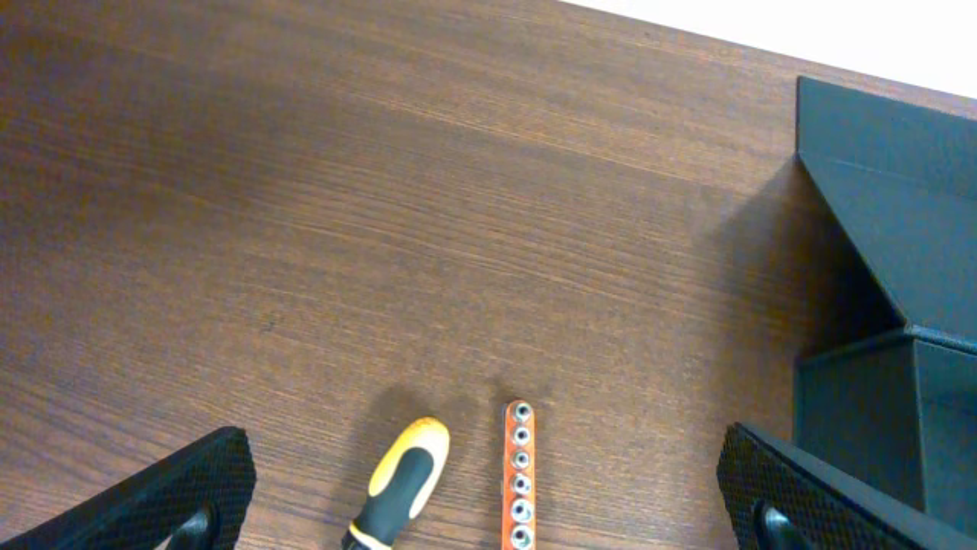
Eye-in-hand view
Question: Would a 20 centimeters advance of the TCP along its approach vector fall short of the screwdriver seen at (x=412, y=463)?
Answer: No

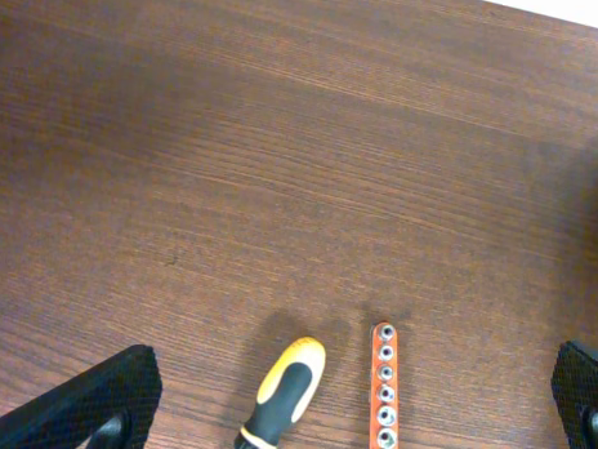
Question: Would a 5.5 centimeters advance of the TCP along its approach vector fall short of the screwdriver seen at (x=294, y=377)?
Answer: Yes

